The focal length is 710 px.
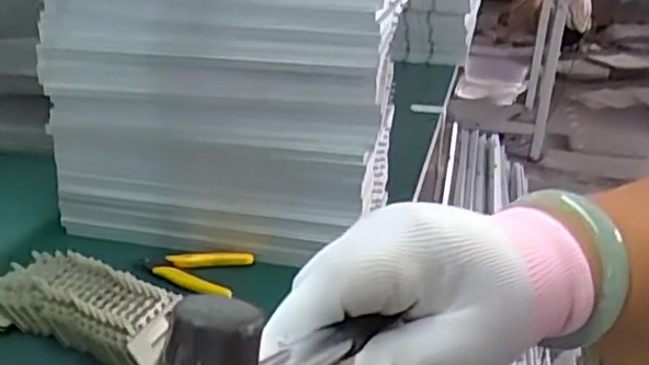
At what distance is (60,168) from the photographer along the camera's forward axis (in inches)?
29.91

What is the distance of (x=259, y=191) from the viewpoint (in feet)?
2.355

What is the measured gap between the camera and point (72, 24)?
694mm

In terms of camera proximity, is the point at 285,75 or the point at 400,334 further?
the point at 285,75

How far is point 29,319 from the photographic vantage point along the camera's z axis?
601 mm

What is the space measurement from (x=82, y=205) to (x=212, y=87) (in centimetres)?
21.2

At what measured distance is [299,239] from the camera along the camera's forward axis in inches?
28.51

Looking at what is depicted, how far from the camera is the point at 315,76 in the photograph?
25.96 inches

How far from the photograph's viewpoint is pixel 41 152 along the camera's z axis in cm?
98.4

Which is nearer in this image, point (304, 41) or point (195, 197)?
point (304, 41)

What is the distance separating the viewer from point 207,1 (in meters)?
0.656

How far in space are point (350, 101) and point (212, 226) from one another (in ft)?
0.650

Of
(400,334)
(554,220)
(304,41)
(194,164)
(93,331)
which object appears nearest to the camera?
(400,334)

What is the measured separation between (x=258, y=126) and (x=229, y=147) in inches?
1.45

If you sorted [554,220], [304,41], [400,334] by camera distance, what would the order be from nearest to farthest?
[400,334] → [554,220] → [304,41]

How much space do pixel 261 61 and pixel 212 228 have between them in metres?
0.186

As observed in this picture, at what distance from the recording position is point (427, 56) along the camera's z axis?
1.519m

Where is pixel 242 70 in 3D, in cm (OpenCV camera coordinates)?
(-7.6, -10.2, 66.8)

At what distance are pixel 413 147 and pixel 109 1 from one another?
721mm

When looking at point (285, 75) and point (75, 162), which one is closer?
point (285, 75)

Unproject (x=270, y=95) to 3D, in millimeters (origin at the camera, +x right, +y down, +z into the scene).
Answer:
(-52, -80, 678)

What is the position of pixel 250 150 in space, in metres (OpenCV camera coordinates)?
(-0.074, -0.030, 0.704)

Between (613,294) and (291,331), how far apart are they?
147 mm
